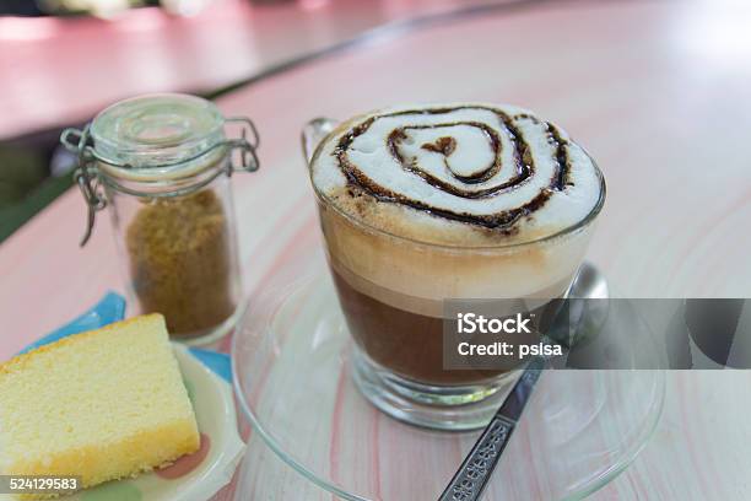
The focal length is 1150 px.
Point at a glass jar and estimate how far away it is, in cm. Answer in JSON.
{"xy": [171, 205], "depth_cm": 39.0}
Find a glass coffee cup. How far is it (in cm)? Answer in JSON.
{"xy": [428, 264], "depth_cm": 32.6}
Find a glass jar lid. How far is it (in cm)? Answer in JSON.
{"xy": [158, 147], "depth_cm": 37.1}
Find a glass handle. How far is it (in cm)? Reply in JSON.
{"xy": [315, 135], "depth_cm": 39.5}
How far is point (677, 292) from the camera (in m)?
0.414
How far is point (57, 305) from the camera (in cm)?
41.4
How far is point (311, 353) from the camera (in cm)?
39.3
